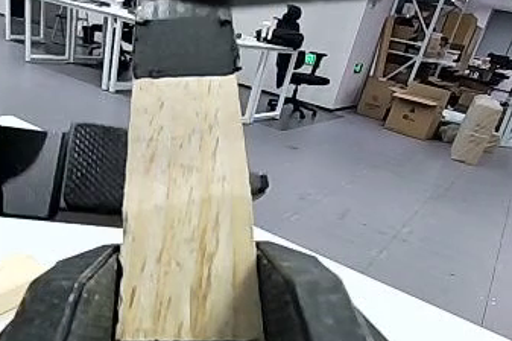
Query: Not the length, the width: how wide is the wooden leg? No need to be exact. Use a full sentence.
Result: The wooden leg is approximately 0.03 metres in width.
